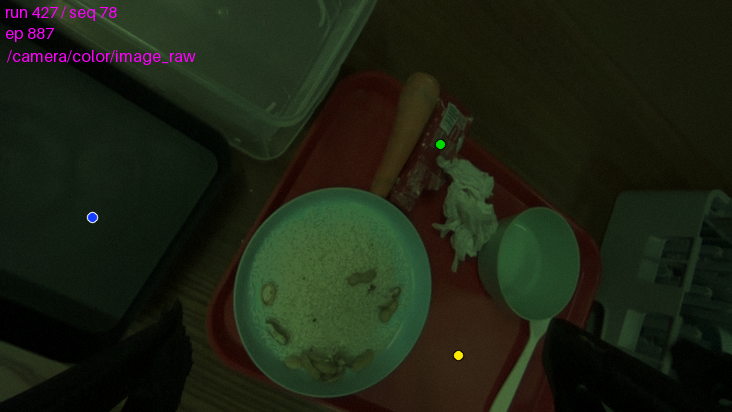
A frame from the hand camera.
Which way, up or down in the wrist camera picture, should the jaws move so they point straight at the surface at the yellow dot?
Down
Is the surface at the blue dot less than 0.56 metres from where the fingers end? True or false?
True
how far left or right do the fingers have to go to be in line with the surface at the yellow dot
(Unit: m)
0.101 metres right
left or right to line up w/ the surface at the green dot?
Right
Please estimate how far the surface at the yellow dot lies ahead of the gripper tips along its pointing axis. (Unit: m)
Roughly 0.221 metres
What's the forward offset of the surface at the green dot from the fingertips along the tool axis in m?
Roughly 0.293 metres
